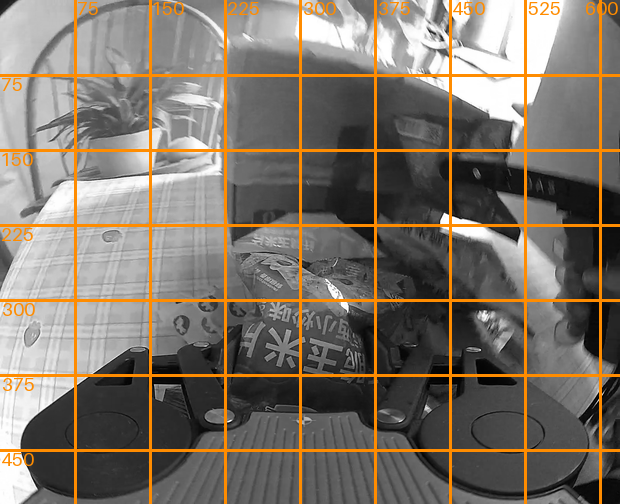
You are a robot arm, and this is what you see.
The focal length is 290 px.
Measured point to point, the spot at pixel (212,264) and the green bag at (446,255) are 226 mm apart.
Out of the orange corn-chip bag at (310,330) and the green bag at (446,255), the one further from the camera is the green bag.
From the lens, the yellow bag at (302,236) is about 223 mm away.
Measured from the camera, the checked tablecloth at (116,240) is 293 mm away.
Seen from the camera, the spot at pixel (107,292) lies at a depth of 239 mm.
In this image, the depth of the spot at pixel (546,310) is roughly 334 mm.
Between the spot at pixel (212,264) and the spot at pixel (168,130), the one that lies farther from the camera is the spot at pixel (168,130).
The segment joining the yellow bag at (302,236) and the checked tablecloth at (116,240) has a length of 231 mm.
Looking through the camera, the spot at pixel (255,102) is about 212 mm away.
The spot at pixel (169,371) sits 84 mm from the camera.
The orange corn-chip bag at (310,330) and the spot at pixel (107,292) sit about 230 mm from each other.
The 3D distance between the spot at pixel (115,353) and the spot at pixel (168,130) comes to 419 mm.
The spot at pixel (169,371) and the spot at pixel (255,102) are 211 mm apart.
